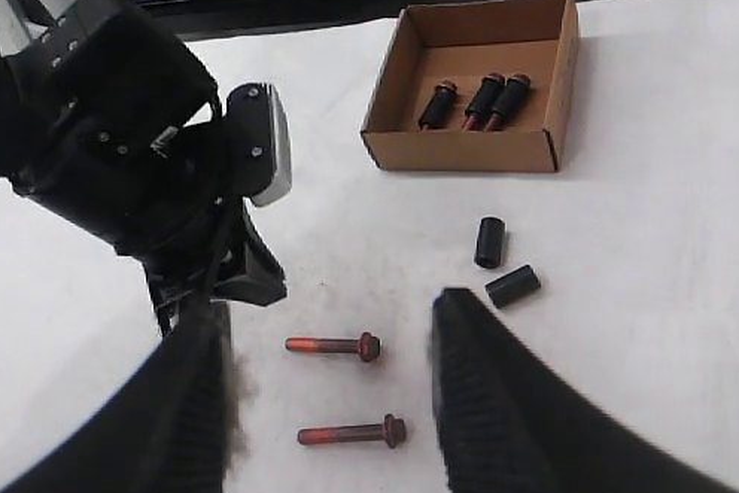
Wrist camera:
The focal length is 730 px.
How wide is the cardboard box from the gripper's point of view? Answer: 6.1 inches
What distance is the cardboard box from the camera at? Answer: 22.1 inches
